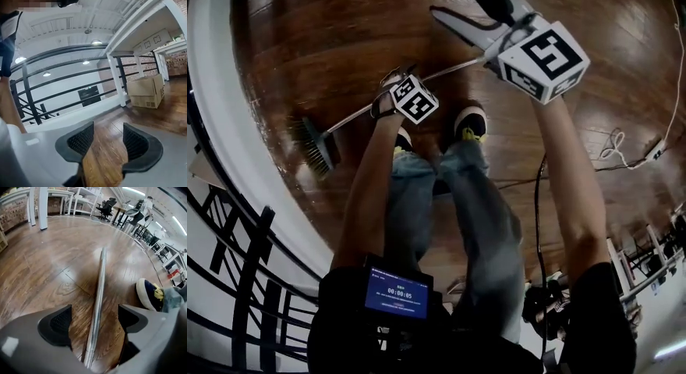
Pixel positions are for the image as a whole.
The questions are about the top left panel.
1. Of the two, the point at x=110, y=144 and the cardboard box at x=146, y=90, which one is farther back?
The cardboard box at x=146, y=90.
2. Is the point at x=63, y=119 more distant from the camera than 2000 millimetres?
No.
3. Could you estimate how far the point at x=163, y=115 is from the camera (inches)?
12.4 inches.
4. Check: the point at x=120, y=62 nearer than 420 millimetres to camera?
No.
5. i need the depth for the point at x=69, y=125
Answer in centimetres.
78.7 centimetres.
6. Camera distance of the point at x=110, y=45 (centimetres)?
56.4 centimetres.
